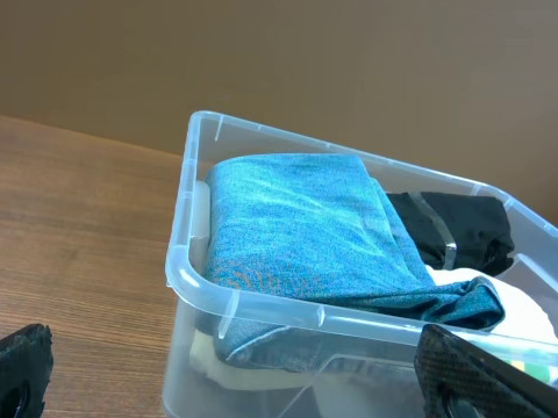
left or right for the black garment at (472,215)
Right.
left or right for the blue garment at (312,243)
Right.
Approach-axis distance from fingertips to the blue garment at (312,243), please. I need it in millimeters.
153 millimeters.
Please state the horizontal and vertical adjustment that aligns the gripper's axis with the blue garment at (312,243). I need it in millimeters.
52 millimeters right; 63 millimeters down.
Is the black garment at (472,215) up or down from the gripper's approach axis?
Down.
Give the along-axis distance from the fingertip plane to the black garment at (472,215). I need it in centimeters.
28.2 centimeters.
